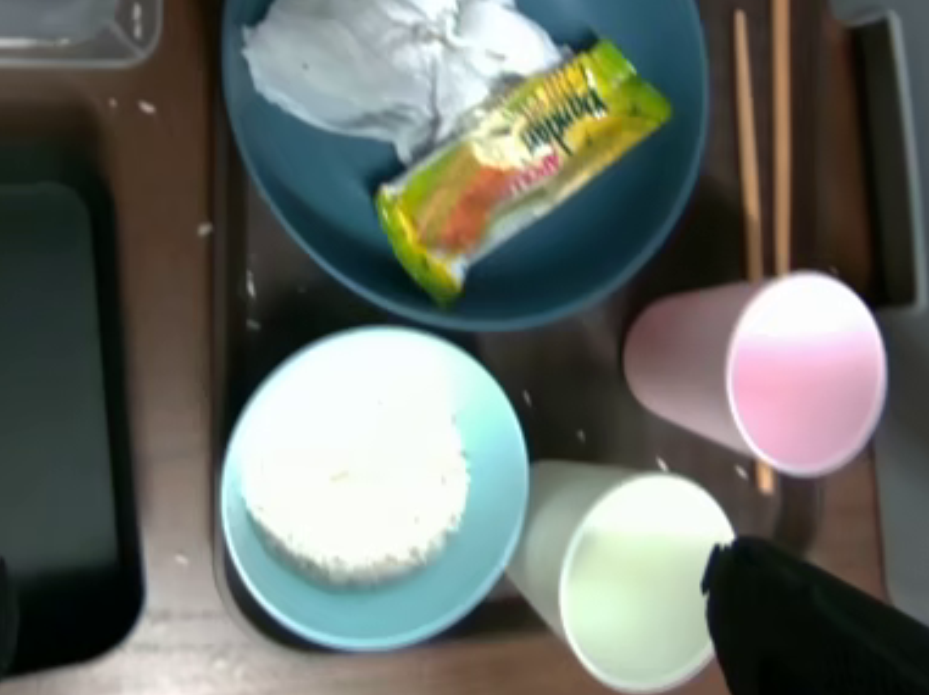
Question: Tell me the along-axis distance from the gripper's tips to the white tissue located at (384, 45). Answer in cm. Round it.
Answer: 26 centimetres

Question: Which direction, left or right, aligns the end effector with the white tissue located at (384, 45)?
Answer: right

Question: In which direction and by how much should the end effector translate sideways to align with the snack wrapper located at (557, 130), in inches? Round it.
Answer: right by 3 inches

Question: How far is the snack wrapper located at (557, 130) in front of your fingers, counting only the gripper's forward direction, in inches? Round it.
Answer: 11 inches

